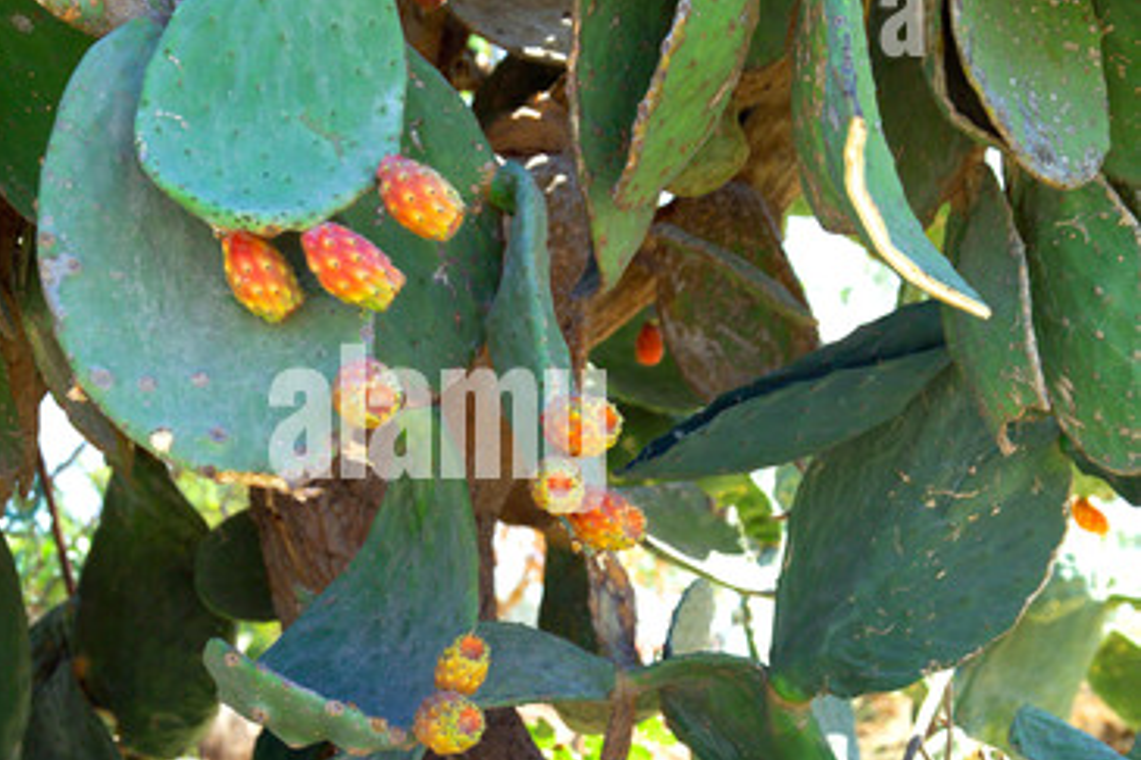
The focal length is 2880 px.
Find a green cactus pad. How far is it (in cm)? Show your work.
Pixel: (164, 292)
Endpoints: (64, 98), (264, 473)
Apparent size = √((264 - 64)² + (473 - 98)²) = 425 px
Physical size ≈ 26.5 cm
Depth = focal length × physical size / apparent size = 2880 × 26.5 / 425 = 179.6 cm
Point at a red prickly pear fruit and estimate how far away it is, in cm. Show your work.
Pixel: (351, 267)
Endpoints: (304, 233), (392, 298)
Apparent size = √((392 - 304)² + (298 - 233)²) = 109 px
Physical size ≈ 6.7 cm
Depth = focal length × physical size / apparent size = 2880 × 6.7 / 109 = 177.0 cm
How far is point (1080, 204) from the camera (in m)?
2.13
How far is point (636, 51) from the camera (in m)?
2.09
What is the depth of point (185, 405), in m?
1.77
